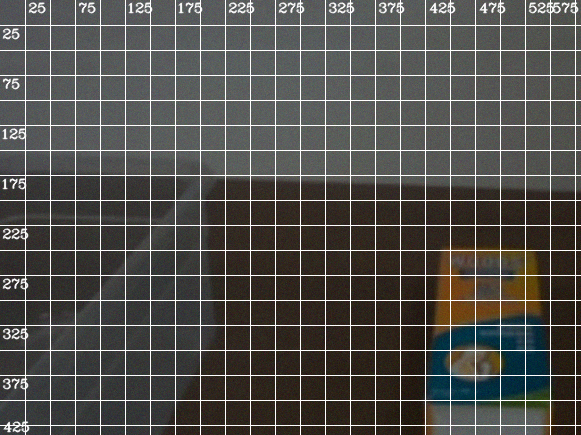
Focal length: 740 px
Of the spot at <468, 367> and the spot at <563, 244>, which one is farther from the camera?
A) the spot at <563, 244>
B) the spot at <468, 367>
A) the spot at <563, 244>
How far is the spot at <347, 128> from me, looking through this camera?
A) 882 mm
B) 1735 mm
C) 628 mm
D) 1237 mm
C) 628 mm
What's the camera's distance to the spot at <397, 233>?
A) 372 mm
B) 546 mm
B) 546 mm
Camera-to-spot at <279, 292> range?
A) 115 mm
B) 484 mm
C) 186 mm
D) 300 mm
B) 484 mm
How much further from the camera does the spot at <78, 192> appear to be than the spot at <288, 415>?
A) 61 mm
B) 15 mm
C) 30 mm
A) 61 mm
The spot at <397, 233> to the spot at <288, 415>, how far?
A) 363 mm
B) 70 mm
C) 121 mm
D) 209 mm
D) 209 mm
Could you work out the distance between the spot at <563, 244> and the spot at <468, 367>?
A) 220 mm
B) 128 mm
A) 220 mm
